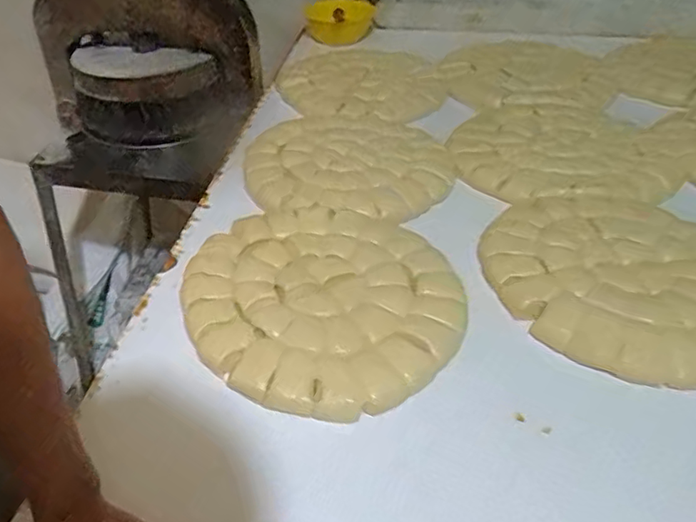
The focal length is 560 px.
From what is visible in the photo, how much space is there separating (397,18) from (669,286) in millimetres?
1081

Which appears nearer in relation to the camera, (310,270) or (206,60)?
(310,270)

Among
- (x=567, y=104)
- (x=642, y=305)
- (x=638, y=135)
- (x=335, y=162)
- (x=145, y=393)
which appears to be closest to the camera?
(x=145, y=393)

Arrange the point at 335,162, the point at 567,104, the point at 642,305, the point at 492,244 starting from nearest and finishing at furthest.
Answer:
1. the point at 642,305
2. the point at 492,244
3. the point at 335,162
4. the point at 567,104

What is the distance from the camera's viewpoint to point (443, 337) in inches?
24.51

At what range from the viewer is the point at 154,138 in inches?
41.45

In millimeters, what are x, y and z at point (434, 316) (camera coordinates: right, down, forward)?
(93, 63, 643)

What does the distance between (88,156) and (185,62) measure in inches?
10.83

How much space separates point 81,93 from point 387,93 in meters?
0.60

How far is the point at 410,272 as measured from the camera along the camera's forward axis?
69.8 cm

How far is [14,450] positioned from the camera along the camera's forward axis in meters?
0.39

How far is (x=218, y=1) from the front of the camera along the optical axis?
1.00 m

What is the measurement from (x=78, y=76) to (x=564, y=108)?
2.975 feet

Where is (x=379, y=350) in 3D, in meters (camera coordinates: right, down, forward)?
(0.031, 0.096, 0.604)

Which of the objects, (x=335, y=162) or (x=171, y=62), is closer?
(x=335, y=162)

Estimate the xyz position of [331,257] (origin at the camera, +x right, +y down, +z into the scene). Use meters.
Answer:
(-0.024, -0.004, 0.716)

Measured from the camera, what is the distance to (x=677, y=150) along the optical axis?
0.96 meters

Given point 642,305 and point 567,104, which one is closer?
point 642,305

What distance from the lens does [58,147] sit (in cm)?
111.1

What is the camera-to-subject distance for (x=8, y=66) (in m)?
1.53

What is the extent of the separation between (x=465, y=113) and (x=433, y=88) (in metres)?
0.11

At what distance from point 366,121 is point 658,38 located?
69.6 centimetres

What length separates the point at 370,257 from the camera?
721 mm
